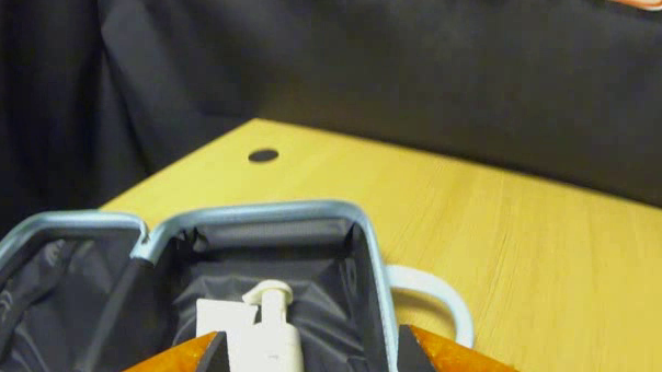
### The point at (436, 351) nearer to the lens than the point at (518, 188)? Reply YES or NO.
YES

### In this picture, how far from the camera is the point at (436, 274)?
around 37.4 centimeters

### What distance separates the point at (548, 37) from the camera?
around 38.9 centimeters

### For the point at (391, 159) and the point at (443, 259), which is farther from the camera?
the point at (391, 159)

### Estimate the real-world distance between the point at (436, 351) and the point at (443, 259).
around 29.1 centimeters

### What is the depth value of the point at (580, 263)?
around 35.5 centimeters

